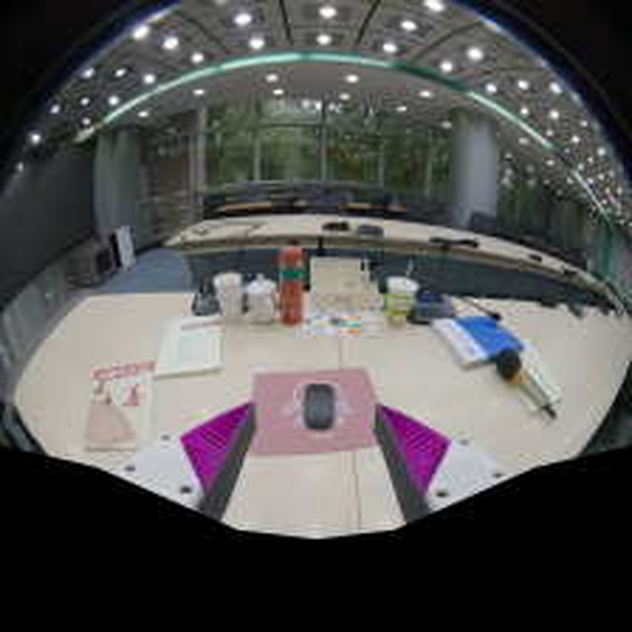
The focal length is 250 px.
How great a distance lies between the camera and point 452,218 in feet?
11.789

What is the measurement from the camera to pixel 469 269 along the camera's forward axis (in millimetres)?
2339

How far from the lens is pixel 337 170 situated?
456.5 cm

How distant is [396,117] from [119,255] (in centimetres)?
616.4

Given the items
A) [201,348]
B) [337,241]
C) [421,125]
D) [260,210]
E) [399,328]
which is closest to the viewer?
[201,348]

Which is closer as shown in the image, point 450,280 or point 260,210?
point 450,280

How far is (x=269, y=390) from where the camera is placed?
1.653 feet

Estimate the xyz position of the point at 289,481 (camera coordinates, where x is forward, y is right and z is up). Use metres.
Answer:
(0.333, -0.044, -0.270)

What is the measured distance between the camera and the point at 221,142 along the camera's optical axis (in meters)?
3.825

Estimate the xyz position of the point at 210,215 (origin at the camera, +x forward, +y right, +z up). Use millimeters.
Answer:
(3839, -1882, 1761)

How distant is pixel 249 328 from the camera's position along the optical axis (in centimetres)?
70.1

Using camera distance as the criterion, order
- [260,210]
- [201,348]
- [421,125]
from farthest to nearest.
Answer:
[421,125] > [260,210] > [201,348]

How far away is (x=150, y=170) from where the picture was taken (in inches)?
144.23

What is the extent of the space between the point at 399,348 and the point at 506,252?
2221 mm

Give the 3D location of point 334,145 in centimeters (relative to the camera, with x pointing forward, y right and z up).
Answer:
(425.2, 37.4, 354.5)

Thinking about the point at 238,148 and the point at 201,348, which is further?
the point at 238,148

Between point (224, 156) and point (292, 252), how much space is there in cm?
493.1

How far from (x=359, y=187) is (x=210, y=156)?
324.8 centimetres

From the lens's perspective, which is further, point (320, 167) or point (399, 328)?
point (320, 167)

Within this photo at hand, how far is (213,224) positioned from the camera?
86.70 inches

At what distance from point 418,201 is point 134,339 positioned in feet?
11.092

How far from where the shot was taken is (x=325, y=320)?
0.749 metres

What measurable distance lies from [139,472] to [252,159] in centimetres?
534.6
